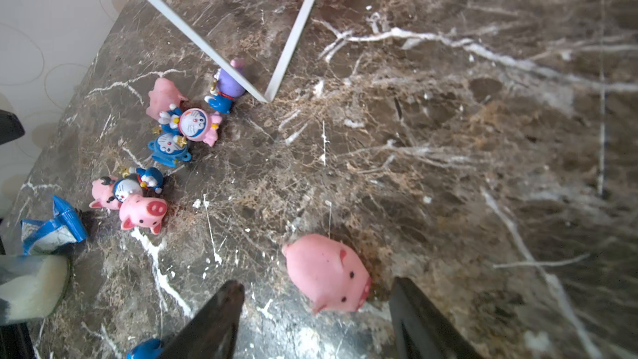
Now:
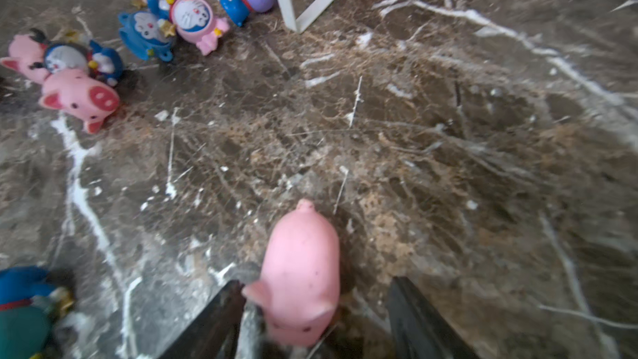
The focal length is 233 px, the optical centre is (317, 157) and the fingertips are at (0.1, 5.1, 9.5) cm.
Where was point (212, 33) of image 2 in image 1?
[211, 129]
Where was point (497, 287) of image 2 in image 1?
[458, 261]
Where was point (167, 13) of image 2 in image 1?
[177, 129]
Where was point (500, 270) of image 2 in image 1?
[458, 246]
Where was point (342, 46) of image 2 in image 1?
[304, 100]
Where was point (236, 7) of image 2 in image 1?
[220, 102]
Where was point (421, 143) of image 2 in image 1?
[379, 161]
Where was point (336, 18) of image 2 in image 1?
[294, 77]
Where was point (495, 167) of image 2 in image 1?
[439, 162]
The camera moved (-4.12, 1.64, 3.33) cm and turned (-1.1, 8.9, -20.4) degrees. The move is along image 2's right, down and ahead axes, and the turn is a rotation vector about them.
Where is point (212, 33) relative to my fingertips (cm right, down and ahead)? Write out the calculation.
Match in image 1: (211, 129)
Lens distortion: small, but non-square pixels can throw off triangulation
Depth ~ 17.3 cm
Right of the camera ~ -7.8 cm
Down from the camera ~ -8.6 cm
Offset = (right, down, depth) - fingertips = (-7.8, -8.6, 17.3) - (0.1, 5.1, 9.5) = (-7.9, -13.7, 7.8) cm
Between the fingers? no
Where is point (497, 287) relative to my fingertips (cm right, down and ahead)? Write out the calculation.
Match in image 1: (458, 261)
Lens distortion: small
With the camera's turn undone = (458, 261) rotated by (1.1, -8.9, 20.4) degrees = (372, 283)
Disparity in x = 372 - 497 = -125 px
Pixels from centre = 372 - 317 = 55 px
Depth = (focal length * move right - pixels from centre * move ahead) / disparity = (233 * (-4.12) - 55 * 3.33) / (-125) = (-959.96 - 183.15) / (-125) = -1143.11 / (-125) = 9.1 cm
Right of the camera ~ 7.1 cm
Down from the camera ~ 4.8 cm
Offset = (right, down, depth) - fingertips = (7.1, 4.8, 9.1) - (0.1, 5.1, 9.5) = (7.0, -0.3, -0.4) cm
Between the fingers? no
